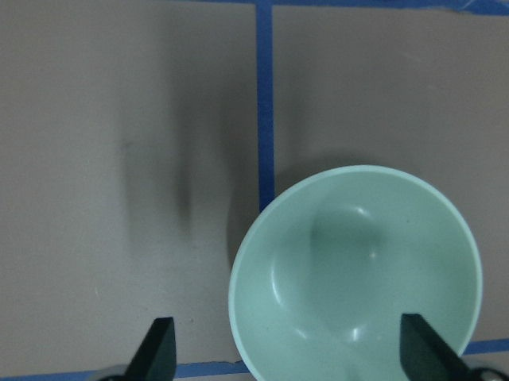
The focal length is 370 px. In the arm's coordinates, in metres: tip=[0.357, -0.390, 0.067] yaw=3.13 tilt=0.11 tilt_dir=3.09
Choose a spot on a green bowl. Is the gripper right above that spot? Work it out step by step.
Green bowl: at (361, 246)
Where the gripper would land: (267, 280)
Offset right in the picture ~ 0.058 m
Offset up in the picture ~ 0.017 m
Picture right, in the arm's axes = (cos(yaw), sin(yaw)) = (cos(3.13), sin(3.13)) = (-1.000, 0.012)
Picture up, in the arm's axes = (-sin(yaw), cos(yaw)) = (-0.012, -1.000)
Move = offset right * picture right + offset up * picture up = 0.058 * (-1.000, 0.012) + 0.017 * (-0.012, -1.000) = (-0.058, -0.016) m
New position = tip + move = (0.357, -0.390) + (-0.058, -0.016) = (0.299, -0.406) m
Length of the move = sqrt((-0.058)**2 + (-0.016)**2) = 0.060 m
Lined up (within 0.02 m)? 0.060 >= 0.02, so no
